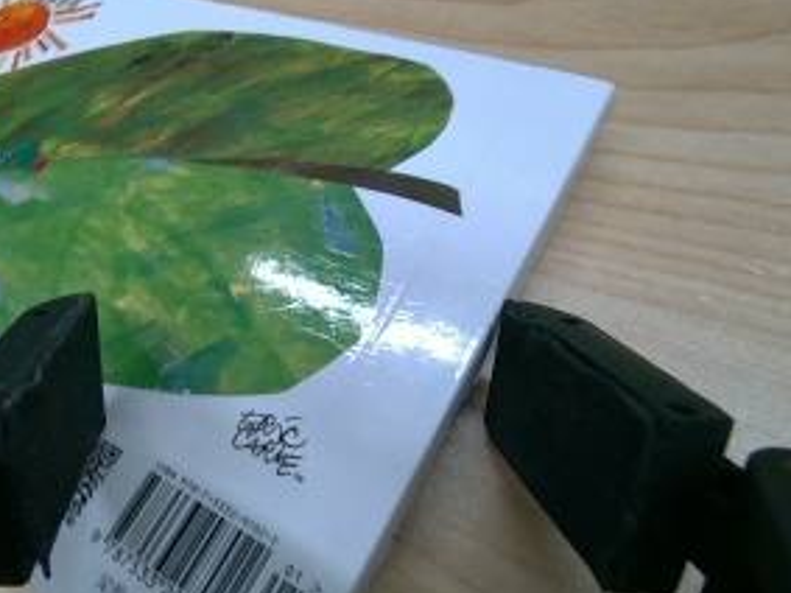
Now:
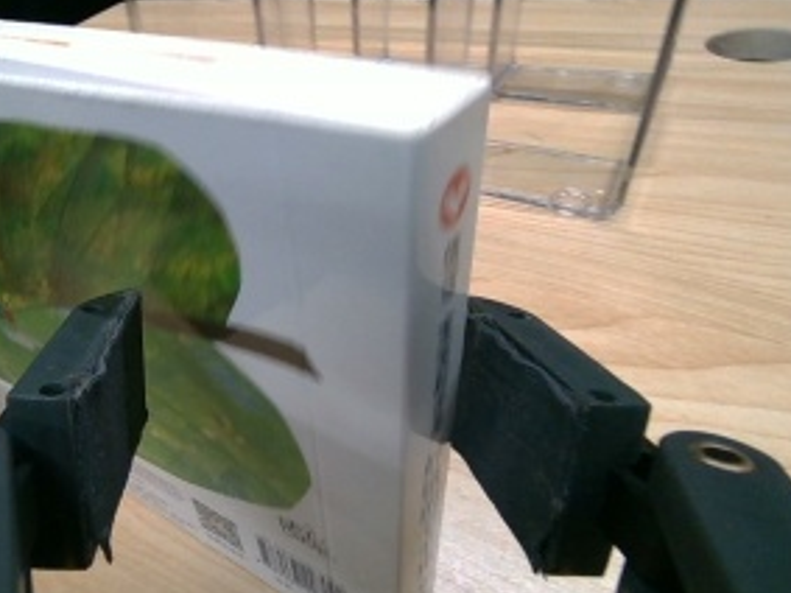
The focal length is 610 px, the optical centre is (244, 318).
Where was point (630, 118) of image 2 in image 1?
out of view
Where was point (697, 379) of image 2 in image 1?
out of view
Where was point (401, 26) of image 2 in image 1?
out of view
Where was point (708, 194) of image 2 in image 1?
out of view
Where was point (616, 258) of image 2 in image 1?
out of view
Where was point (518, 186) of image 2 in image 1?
out of view
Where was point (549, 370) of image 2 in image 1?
on the gripper
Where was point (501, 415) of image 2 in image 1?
on the gripper
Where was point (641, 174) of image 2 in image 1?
out of view
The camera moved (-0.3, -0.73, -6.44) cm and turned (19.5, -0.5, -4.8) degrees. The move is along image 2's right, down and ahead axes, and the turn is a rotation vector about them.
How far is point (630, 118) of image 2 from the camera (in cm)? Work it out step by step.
In image 1: out of view, so can't triangulate
Estimated depth ≈ 29.5 cm
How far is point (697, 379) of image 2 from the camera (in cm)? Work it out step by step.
In image 1: out of view, so can't triangulate
Estimated depth ≈ 18.1 cm
